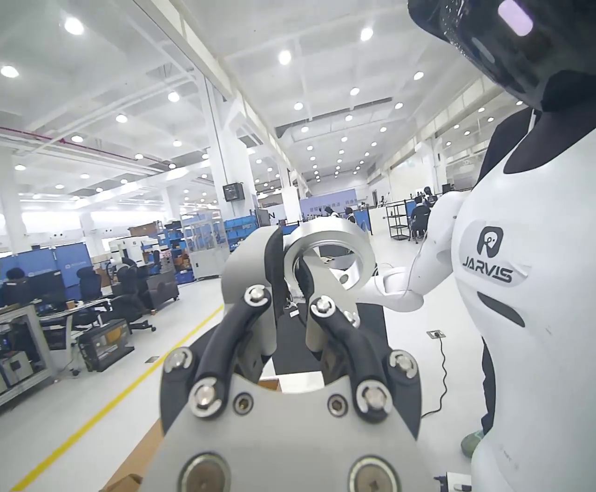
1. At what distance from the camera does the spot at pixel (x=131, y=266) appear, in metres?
3.56 m
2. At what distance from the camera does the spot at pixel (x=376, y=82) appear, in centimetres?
682 cm
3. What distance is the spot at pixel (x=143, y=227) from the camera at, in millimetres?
6959 mm
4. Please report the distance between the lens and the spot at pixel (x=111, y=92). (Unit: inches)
216 in
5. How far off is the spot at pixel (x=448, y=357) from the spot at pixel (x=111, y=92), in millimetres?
8647 mm
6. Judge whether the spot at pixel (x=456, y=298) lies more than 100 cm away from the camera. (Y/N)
Y
